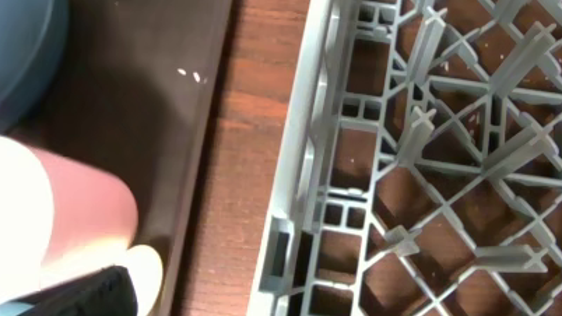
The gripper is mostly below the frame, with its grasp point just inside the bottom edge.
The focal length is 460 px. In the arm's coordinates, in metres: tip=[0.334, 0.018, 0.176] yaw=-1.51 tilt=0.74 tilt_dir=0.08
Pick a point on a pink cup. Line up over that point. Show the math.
Pink cup: at (44, 230)
Going straight down, the gripper lands at: (353, 291)
Offset right in the picture ≈ -0.131 m
Offset up in the picture ≈ 0.024 m
Picture right, in the arm's axes = (cos(yaw), sin(yaw)) = (cos(-1.51), sin(-1.51)) = (0.061, -0.998)
Picture up, in the arm's axes = (-sin(yaw), cos(yaw)) = (0.998, 0.061)
Move = offset right · picture right + offset up · picture up = -0.131 · (0.061, -0.998) + 0.024 · (0.998, 0.061) = (0.016, 0.132) m
New position = tip + move = (0.334, 0.018) + (0.016, 0.132) = (0.350, 0.150) m
Distance to move = √(0.016² + 0.132²) = 0.133 m
Lined up before the move (within 0.02 m)? 0.133 ≥ 0.02, so no
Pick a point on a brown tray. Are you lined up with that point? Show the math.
Brown tray: at (119, 118)
Going straight down, the gripper lands at: (353, 291)
Offset right in the picture ≈ -0.157 m
Offset up in the picture ≈ 0.107 m
Picture right, in the arm's axes = (cos(yaw), sin(yaw)) = (cos(-1.51), sin(-1.51)) = (0.061, -0.998)
Picture up, in the arm's axes = (-sin(yaw), cos(yaw)) = (0.998, 0.061)
Move = offset right · picture right + offset up · picture up = -0.157 · (0.061, -0.998) + 0.107 · (0.998, 0.061) = (0.097, 0.163) m
New position = tip + move = (0.334, 0.018) + (0.097, 0.163) = (0.431, 0.181) m
Distance to move = √(0.097² + 0.163²) = 0.190 m
Lined up (within 0.02 m)? 0.190 ≥ 0.02, so no
